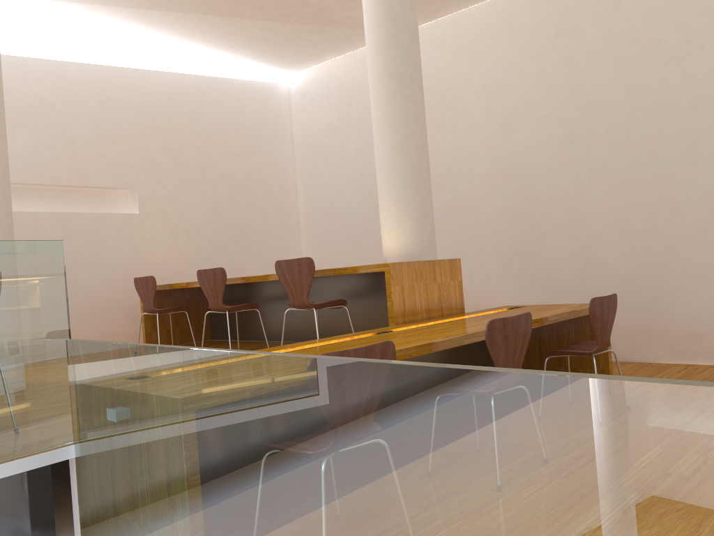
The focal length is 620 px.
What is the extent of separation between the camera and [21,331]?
2215 mm

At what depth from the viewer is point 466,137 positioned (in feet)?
20.7

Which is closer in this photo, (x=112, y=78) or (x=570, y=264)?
(x=570, y=264)

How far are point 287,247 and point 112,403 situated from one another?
5966 millimetres

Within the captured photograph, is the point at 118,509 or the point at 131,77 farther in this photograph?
the point at 131,77

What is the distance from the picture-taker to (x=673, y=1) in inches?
194

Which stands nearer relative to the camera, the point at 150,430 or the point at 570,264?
the point at 150,430

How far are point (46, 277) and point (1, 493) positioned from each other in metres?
0.85

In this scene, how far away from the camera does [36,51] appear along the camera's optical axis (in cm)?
598

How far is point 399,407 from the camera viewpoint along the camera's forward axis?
40.7 inches

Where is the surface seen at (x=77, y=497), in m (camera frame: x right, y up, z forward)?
(-1.05, -0.86, 2.32)

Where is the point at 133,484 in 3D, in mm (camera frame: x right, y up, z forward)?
(-692, -670, 1914)

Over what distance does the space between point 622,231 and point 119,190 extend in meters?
4.96

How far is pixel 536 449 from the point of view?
2.77 ft

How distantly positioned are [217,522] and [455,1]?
572 centimetres

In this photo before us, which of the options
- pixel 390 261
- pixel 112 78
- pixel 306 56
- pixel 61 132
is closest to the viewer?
pixel 390 261

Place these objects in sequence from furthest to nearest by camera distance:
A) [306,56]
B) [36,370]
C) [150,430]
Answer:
[306,56] → [36,370] → [150,430]

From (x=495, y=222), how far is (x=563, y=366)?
2.12 metres

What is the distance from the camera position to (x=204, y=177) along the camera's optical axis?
7109mm

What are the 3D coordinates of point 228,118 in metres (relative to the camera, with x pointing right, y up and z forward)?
(-1.54, 1.78, 7.40)

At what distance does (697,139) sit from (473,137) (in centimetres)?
207

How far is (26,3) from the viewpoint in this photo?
18.2ft

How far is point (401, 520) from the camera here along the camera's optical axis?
1.04m
